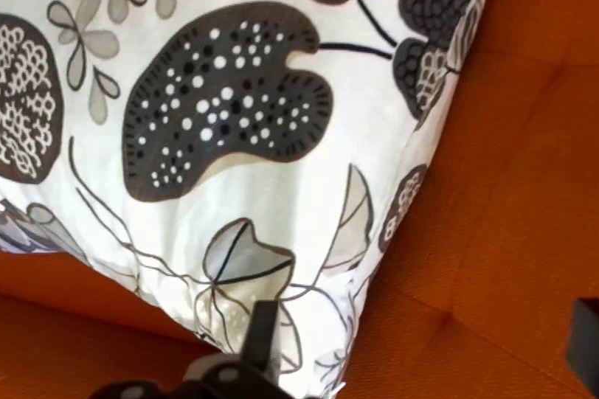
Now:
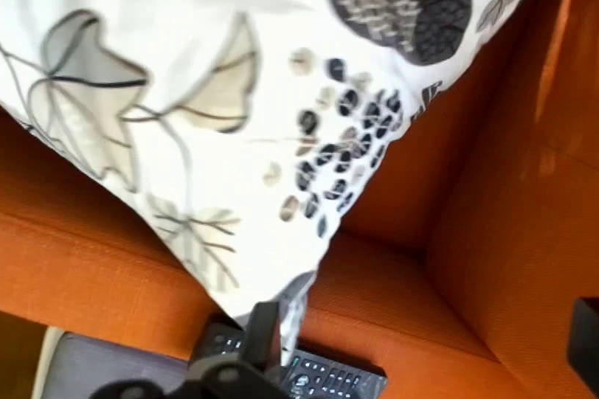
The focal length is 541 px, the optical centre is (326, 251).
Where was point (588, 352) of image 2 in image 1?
on the gripper
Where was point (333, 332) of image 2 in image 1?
out of view
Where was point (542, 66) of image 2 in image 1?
hidden
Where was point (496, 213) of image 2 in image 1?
hidden
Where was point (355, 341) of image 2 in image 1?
out of view
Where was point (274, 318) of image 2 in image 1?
on the gripper
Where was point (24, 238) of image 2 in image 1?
out of view
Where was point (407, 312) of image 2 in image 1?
out of view
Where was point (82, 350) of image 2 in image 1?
out of view
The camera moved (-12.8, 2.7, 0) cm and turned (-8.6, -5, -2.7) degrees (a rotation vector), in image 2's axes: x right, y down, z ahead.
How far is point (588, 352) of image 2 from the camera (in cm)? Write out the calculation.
Same point in image 1: it moves with the camera, so can't triangulate
Depth ≈ 14.9 cm
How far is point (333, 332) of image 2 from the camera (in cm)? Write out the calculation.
Same point in image 1: out of view, so can't triangulate
Depth ≈ 45.6 cm
